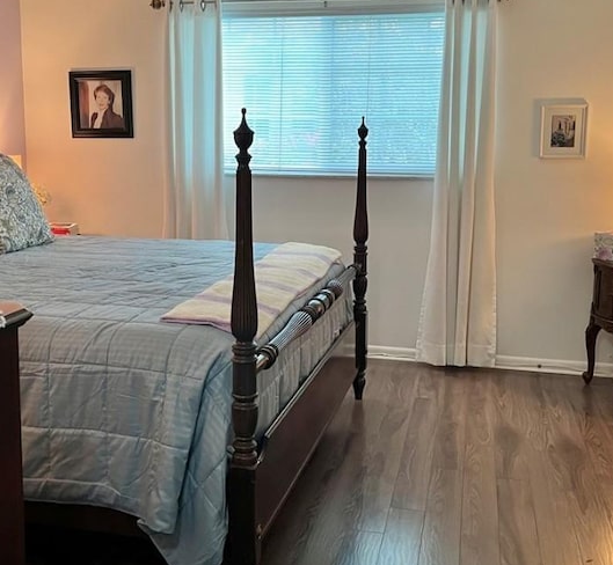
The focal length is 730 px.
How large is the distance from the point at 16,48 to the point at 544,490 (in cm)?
419

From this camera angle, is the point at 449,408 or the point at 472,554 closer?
the point at 472,554

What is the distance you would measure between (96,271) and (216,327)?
1.08 m

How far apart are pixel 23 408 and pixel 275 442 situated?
2.52 feet

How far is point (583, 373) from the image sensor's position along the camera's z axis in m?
4.36

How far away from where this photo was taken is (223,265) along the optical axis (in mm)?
3221

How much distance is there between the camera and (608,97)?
4.18 meters

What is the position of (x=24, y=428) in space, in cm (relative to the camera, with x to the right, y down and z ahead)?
(-85, 44, 220)

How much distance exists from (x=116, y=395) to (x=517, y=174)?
9.93 ft

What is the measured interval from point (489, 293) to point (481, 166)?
0.76m

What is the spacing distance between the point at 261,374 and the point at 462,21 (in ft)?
9.50

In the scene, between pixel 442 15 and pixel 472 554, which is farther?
pixel 442 15

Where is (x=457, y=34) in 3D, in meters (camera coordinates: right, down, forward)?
(0.87, -1.44, 4.21)

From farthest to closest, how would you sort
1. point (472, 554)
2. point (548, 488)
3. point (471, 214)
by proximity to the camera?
point (471, 214) > point (548, 488) > point (472, 554)

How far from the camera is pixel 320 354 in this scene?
2.97 meters

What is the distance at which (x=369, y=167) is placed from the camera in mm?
4596

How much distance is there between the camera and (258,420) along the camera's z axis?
223 cm

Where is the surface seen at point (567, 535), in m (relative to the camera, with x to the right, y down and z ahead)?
(0.91, 0.89, 2.59)

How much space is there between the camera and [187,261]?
10.9 feet

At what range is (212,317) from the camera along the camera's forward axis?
87.0 inches

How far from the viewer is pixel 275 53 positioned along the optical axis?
457cm

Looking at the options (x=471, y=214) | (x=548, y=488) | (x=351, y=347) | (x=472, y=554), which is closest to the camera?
(x=472, y=554)

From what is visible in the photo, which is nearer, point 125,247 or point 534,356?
point 125,247
